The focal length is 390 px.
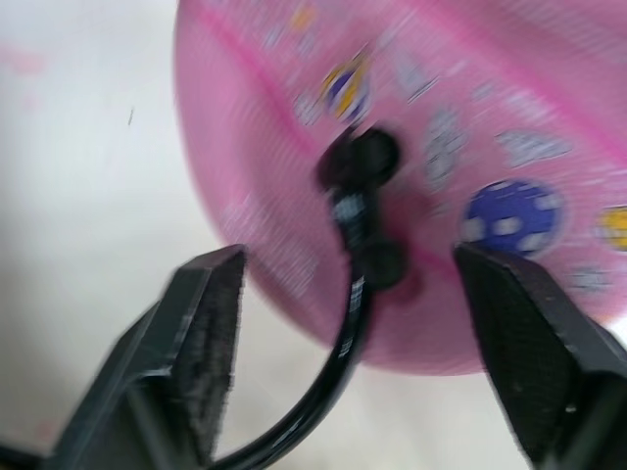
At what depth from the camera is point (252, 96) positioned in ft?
0.394

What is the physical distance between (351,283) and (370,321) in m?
0.011

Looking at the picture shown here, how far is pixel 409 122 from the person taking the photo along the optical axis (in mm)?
110

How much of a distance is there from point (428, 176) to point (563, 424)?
0.215 feet

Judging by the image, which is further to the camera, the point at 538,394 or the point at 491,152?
the point at 491,152

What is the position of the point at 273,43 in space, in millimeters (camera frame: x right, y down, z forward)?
(-13, -59, 119)

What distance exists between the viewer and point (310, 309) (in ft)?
0.368

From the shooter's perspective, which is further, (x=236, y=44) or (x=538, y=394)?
(x=236, y=44)

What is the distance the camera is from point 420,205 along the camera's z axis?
10.7 cm

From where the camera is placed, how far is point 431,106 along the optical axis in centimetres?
10.8

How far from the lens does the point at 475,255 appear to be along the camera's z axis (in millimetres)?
91

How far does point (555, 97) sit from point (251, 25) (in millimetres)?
89

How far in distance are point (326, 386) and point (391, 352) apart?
0.020m

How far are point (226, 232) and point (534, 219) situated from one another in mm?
85

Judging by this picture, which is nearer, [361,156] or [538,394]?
[538,394]

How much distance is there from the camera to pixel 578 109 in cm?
9.5

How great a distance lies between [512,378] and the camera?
7.5cm

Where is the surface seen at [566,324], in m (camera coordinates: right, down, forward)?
(0.042, 0.015, 0.064)

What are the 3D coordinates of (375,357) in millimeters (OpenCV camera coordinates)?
(17, 34, 105)

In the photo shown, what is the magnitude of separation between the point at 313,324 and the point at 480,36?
0.092 m

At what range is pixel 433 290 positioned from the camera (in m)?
0.102
